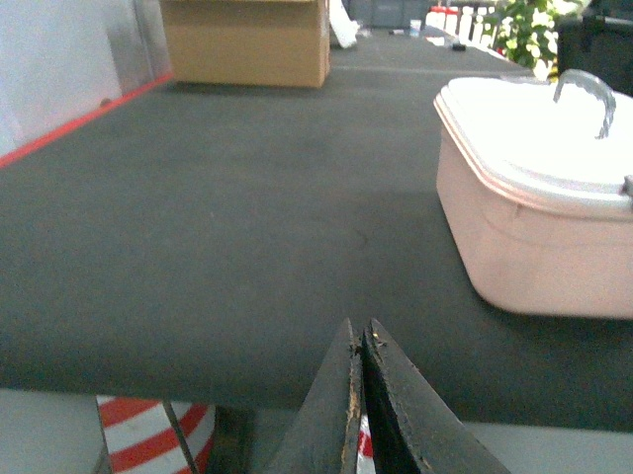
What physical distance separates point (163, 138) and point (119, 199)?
10.48 inches

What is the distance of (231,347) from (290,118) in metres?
0.688

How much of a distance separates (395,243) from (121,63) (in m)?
1.004

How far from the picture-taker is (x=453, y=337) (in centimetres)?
37.6

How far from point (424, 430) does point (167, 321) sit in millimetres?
372

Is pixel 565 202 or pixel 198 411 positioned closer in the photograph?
pixel 565 202

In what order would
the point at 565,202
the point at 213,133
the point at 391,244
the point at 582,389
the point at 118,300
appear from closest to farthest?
the point at 565,202, the point at 582,389, the point at 118,300, the point at 391,244, the point at 213,133

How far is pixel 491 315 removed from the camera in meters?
0.396

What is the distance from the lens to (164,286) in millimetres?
429

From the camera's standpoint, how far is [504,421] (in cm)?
34.7

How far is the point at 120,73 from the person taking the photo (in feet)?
3.557

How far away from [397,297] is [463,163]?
160 mm

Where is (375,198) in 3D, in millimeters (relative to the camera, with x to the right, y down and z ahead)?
(78, -71, 599)

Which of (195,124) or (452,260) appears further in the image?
(195,124)

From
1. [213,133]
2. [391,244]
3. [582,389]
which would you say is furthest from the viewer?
[213,133]

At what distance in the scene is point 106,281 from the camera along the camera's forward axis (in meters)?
0.436

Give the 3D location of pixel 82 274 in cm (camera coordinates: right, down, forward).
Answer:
(-26.9, 3.1, 44.5)

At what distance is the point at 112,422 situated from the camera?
2.626 feet

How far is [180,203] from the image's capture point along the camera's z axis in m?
0.583

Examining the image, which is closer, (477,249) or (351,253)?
(477,249)

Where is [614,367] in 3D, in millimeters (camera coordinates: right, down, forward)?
(261, 109, 353)

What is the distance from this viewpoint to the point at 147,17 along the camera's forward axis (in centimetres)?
121.6

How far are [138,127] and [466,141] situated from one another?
746mm
